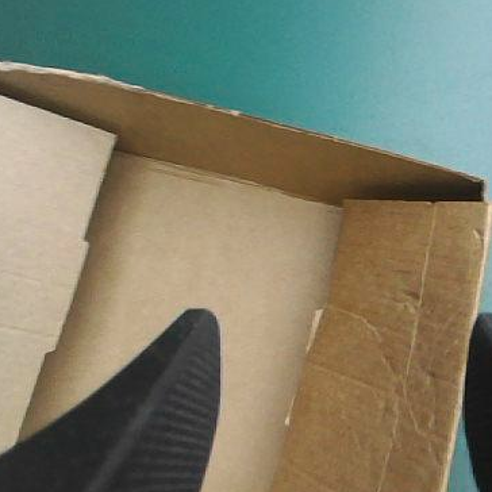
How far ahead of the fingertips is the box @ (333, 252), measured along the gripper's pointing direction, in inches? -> 8.1 inches
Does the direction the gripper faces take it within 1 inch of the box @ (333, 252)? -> no
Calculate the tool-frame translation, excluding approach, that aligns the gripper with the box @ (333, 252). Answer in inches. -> 0.1 inches to the left; 3.2 inches down
